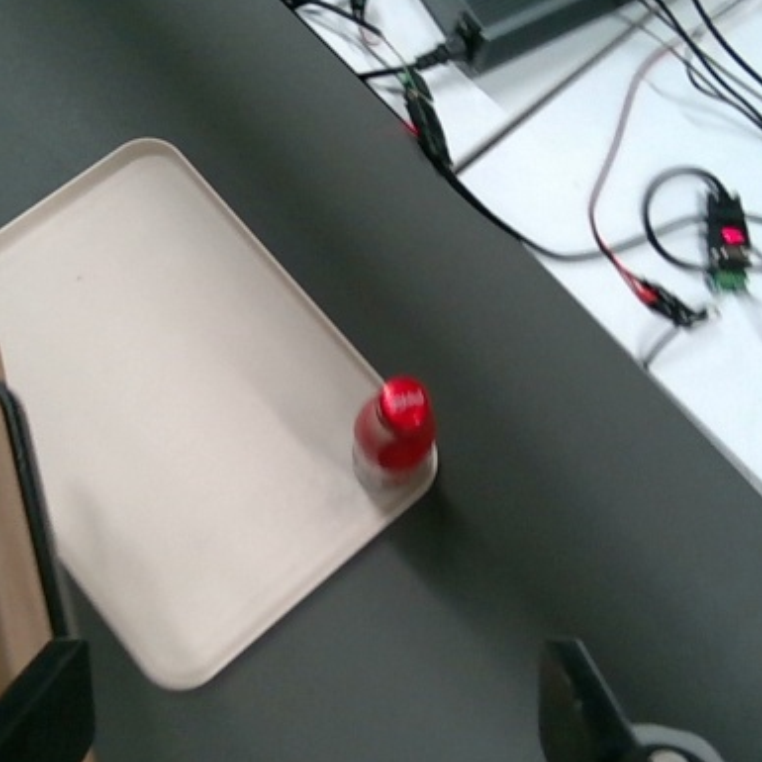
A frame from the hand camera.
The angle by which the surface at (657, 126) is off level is 0 deg.
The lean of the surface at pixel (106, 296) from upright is 89 deg.
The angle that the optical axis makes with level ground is 75 deg.
